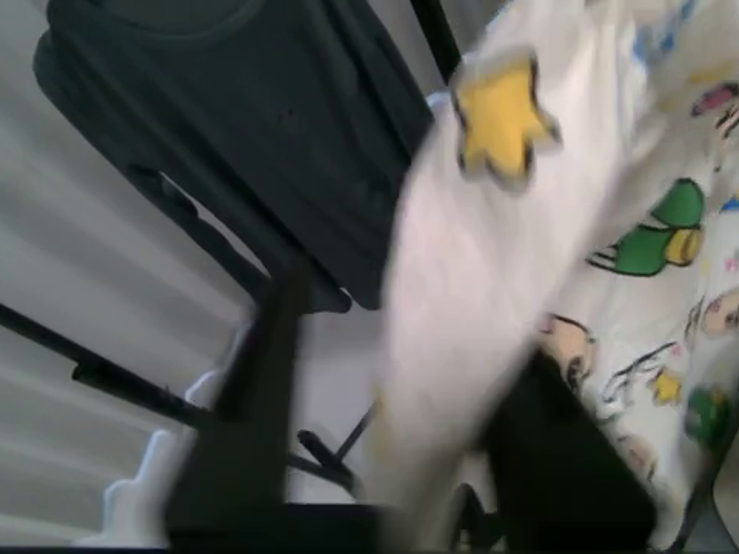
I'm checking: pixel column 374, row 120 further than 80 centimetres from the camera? no
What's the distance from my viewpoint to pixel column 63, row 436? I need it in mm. 1275
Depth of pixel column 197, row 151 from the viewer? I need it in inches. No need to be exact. 26
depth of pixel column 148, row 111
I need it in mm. 606
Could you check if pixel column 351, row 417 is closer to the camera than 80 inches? yes
